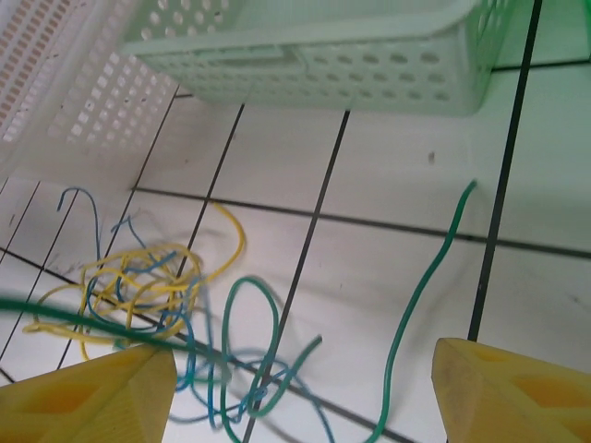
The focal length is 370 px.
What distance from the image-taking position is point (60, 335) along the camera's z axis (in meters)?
0.304

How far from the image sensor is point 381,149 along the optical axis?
0.729 ft

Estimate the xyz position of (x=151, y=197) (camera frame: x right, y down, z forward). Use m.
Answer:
(-0.127, -0.025, 0.321)

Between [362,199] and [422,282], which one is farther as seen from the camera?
[362,199]

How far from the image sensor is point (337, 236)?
0.713ft

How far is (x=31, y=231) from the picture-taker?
1.357ft

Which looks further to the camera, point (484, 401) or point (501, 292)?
point (501, 292)

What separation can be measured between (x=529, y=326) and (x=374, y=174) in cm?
11.1

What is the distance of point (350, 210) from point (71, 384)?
171 millimetres

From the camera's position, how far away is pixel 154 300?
27.4 cm

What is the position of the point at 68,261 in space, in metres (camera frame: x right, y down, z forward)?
(-0.222, 0.036, 0.354)

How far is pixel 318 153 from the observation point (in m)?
0.246

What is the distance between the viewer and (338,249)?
21.4 cm

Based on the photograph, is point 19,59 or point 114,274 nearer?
point 114,274

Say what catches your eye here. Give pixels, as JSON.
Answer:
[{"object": "green cable", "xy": [417, 293]}]

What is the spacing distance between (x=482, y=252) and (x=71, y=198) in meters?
0.401

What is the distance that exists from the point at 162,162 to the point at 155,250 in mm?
88

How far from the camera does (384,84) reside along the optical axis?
7.70 inches
